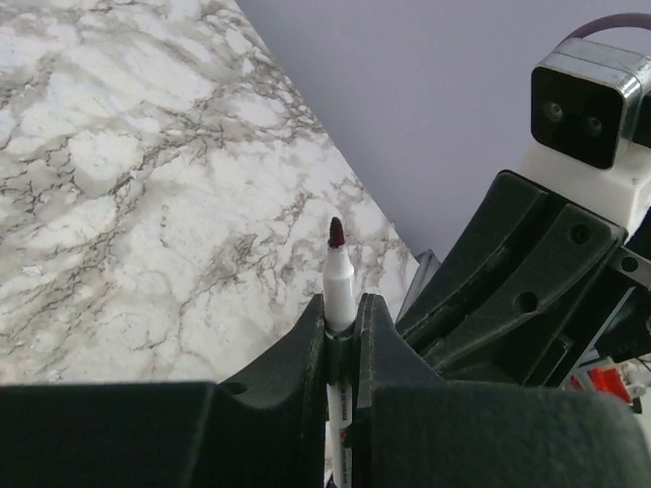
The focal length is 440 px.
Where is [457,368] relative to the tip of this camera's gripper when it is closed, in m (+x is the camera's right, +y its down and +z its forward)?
(0.044, 0.028, 0.018)

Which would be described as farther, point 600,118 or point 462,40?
point 462,40

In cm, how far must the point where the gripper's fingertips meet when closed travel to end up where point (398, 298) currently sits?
49.7

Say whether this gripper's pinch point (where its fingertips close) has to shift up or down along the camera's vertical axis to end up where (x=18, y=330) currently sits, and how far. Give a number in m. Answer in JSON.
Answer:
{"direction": "down", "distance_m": 0.030}

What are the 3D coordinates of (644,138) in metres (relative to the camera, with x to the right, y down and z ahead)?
(0.124, -0.041, 0.159)

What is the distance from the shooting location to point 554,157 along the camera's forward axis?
0.181 meters

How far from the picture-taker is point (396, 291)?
25.10 inches

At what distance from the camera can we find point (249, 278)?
431 mm

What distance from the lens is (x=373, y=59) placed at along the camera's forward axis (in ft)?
2.185

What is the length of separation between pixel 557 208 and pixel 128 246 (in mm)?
303

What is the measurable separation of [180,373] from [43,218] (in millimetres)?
142

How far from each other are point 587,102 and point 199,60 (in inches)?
18.90

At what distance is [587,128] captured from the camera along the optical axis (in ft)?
0.542

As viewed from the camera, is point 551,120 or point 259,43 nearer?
point 551,120

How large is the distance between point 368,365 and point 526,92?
0.636m

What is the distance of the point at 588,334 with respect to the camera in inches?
6.82

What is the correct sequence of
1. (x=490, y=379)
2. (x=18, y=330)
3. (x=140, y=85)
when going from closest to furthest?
(x=490, y=379) → (x=18, y=330) → (x=140, y=85)

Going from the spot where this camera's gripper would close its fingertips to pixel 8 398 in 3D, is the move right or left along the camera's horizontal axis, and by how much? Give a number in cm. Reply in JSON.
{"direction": "left", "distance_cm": 3.2}

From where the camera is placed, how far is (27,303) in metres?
0.283

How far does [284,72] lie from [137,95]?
305 mm

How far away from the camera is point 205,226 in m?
0.420

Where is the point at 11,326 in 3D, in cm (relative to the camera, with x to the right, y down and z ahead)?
(-18.0, 4.8, 27.1)

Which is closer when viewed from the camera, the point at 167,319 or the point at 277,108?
the point at 167,319

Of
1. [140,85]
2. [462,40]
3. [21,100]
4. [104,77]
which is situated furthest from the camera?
[462,40]

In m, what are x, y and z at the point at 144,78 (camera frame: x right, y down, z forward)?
(-0.176, -0.162, 0.451)

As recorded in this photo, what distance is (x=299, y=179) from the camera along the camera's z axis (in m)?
0.581

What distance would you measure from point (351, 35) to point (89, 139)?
43.7 centimetres
